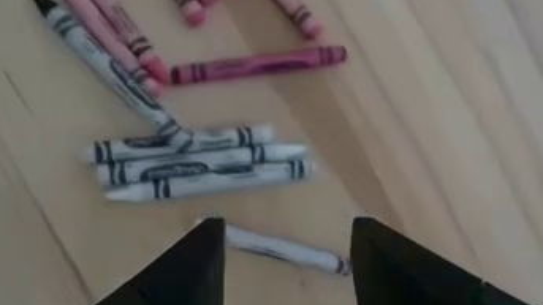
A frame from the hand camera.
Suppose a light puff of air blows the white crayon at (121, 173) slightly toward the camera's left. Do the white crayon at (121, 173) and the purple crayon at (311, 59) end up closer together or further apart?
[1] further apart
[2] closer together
1

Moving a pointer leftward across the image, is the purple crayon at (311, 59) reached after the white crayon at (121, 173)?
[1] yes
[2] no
2

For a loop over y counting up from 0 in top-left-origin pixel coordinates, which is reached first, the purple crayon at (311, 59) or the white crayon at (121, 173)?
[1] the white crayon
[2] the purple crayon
2

